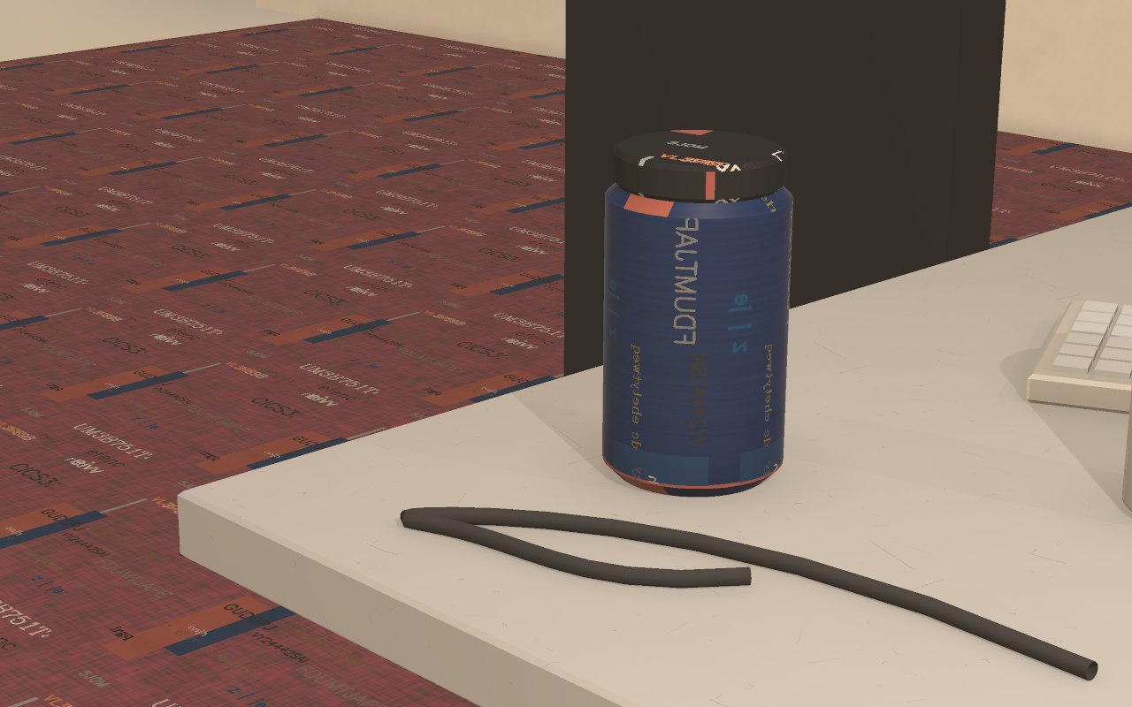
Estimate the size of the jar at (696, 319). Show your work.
True size ≈ 15.1 cm
Edges: (693, 497), (700, 130)
Size in pixels = √((700 - 693)² + (497 - 130)²) = 367 px
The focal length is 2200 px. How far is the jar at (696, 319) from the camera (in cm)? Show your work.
Depth = focal length × true size / size in pixels = 2200 × 15.1 / 367 = 90.5 cm
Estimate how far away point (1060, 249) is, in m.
1.27
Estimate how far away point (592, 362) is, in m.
2.66
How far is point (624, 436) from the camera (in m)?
0.90
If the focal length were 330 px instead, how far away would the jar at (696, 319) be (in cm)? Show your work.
Depth = focal length × true size / size in pixels = 330 × 15.1 / 367 = 13.6 cm
